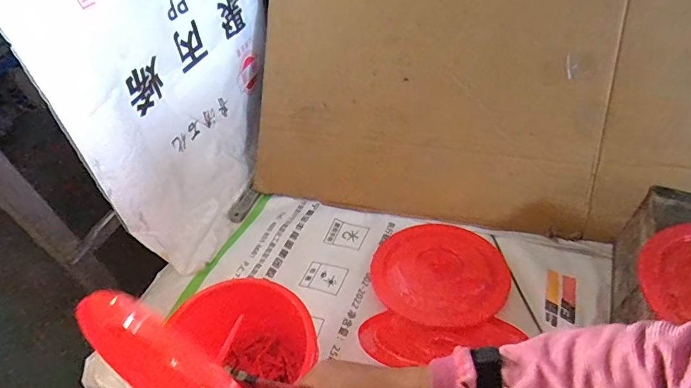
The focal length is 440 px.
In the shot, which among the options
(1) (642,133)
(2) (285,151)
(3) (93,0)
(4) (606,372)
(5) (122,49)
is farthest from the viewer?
(2) (285,151)

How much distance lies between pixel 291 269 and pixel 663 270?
1.998ft

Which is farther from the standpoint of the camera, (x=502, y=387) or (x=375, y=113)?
(x=375, y=113)

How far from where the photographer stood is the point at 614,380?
309 mm

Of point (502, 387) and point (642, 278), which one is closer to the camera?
point (502, 387)

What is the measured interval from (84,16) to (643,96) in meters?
0.953

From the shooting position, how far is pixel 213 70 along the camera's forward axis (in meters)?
0.898

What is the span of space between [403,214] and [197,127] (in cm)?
47.7

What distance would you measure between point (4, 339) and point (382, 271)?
0.877 metres

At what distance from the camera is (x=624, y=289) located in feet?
2.378

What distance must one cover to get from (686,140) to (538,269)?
35.3 cm

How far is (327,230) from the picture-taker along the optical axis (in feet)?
3.020

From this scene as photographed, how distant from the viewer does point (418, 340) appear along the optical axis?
0.665m

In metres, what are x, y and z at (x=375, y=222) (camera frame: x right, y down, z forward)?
(0.063, 0.060, 0.926)

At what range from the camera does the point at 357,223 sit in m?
0.927

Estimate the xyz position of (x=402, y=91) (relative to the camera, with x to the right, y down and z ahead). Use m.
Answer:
(0.124, -0.223, 0.946)

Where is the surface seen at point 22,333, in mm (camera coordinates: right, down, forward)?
(-741, 320, 1002)

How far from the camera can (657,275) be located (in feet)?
2.073

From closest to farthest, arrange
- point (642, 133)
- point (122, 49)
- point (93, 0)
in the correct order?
1. point (93, 0)
2. point (122, 49)
3. point (642, 133)

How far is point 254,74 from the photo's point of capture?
3.380ft

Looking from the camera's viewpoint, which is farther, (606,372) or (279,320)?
(279,320)

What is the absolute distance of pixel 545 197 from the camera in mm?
867

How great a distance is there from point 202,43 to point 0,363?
0.828 meters
